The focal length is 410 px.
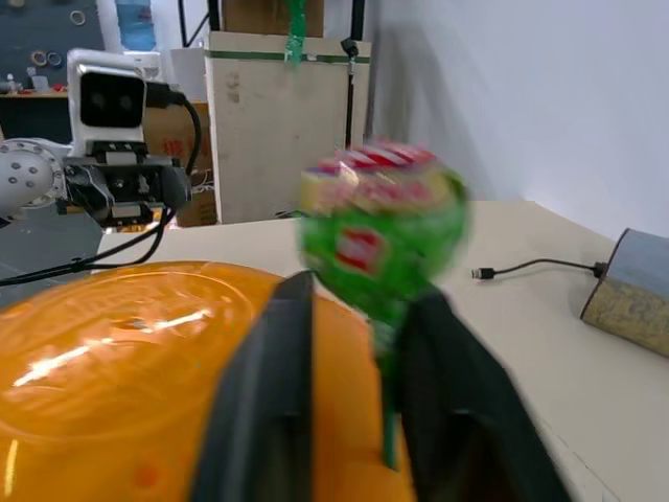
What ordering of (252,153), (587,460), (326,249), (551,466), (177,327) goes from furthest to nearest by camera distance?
1. (252,153)
2. (587,460)
3. (177,327)
4. (326,249)
5. (551,466)

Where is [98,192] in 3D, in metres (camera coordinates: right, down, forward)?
(-0.160, -0.039, 0.286)

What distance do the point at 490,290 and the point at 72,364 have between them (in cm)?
49.1

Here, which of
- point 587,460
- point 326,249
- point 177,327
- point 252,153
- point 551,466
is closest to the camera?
point 551,466

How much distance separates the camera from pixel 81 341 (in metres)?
0.114

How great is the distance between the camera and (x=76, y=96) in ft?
0.967

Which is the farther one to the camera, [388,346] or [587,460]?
[587,460]

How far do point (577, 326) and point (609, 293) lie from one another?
0.050m

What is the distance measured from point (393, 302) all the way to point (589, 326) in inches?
18.75

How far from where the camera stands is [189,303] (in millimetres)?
129

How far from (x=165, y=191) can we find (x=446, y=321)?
0.288 metres

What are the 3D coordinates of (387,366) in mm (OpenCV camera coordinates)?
(12, 23, 82)

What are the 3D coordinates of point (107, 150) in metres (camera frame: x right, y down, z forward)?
(-0.168, -0.075, 0.311)

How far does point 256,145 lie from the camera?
100.9 centimetres

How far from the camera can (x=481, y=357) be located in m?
0.069

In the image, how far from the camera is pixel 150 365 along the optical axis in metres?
0.104

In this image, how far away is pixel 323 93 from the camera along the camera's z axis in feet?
3.249

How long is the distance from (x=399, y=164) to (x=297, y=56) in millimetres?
922

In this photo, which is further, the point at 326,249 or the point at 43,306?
the point at 43,306

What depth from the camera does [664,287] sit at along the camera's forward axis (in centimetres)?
46.0

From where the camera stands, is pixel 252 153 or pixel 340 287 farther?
pixel 252 153

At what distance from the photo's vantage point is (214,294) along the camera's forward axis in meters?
0.134

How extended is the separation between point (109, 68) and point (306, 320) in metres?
0.309
